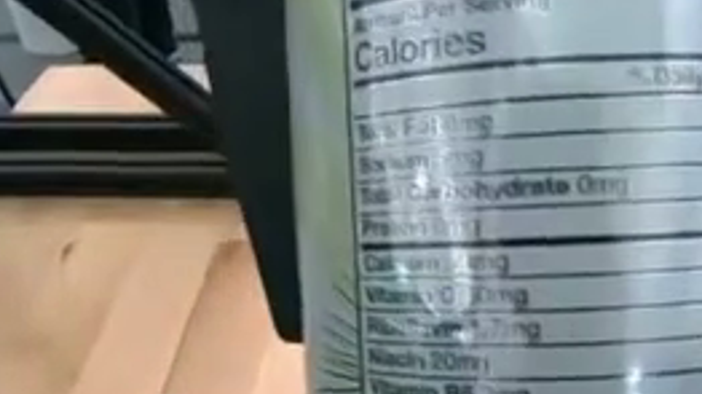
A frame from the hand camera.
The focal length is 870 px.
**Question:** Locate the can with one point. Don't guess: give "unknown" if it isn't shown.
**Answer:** [566, 277]

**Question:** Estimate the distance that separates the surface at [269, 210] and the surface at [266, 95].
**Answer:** 0.5 inches

